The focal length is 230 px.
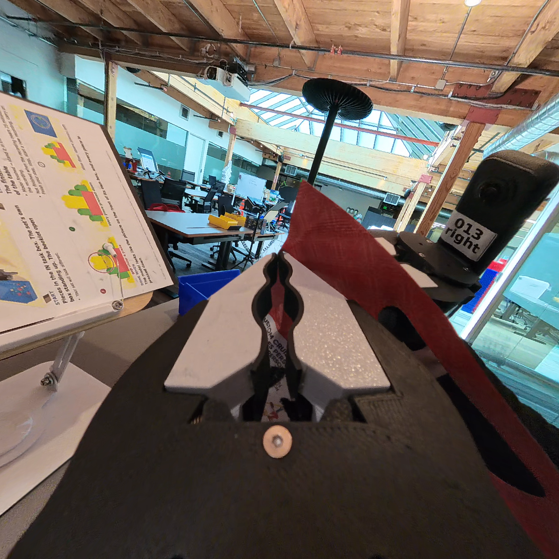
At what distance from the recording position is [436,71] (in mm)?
3105

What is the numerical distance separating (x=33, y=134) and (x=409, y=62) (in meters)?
4.530

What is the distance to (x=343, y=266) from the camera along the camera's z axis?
4.69 inches

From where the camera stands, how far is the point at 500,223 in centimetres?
17.3

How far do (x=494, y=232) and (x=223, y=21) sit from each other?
16.210 ft

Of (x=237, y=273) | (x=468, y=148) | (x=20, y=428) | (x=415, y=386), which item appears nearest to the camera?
(x=415, y=386)

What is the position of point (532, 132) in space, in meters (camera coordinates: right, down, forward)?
(2.562, -1.491, 2.371)

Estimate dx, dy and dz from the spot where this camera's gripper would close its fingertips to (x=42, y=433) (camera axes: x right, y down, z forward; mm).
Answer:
(-295, 206, 139)

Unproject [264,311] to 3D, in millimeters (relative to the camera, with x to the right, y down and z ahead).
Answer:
(-7, 15, 107)

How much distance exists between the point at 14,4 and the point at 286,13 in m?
5.636

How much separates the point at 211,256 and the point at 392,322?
410.8cm

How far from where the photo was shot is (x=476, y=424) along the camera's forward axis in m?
0.198

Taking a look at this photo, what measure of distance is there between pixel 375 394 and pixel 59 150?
17.86 inches

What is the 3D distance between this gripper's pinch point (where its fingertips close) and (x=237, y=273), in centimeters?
59.9

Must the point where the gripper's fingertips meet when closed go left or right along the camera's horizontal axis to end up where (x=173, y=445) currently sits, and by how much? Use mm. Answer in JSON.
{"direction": "left", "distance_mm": 22}

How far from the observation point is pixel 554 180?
14.7cm

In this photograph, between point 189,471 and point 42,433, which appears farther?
point 42,433

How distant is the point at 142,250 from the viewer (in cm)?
36.2

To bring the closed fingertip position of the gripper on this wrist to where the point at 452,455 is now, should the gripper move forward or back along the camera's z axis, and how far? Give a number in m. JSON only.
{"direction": "back", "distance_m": 0.101}

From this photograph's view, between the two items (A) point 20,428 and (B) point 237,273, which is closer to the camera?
(A) point 20,428

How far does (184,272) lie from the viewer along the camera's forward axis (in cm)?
312.2

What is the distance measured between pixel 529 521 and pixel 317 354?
14.5 centimetres

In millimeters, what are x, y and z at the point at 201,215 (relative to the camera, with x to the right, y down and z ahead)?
(-1029, -843, 3109)

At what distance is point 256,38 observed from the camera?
3816 millimetres

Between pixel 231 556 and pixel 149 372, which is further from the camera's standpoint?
pixel 149 372

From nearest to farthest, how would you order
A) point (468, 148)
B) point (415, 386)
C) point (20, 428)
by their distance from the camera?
point (415, 386) → point (20, 428) → point (468, 148)

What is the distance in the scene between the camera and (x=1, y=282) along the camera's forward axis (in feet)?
0.726
